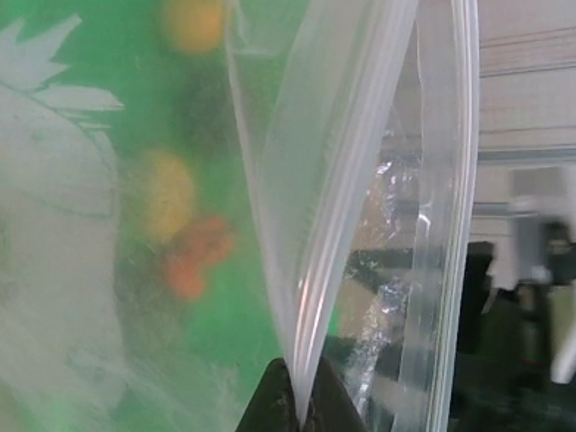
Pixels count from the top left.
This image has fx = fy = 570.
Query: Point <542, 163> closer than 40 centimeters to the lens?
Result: Nope
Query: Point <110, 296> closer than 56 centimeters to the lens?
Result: Yep
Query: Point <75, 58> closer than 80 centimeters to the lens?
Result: Yep
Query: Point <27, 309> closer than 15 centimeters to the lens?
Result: Nope
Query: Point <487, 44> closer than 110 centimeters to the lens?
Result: Yep
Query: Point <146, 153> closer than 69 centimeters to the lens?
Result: Yep
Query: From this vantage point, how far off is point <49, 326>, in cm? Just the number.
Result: 31.4
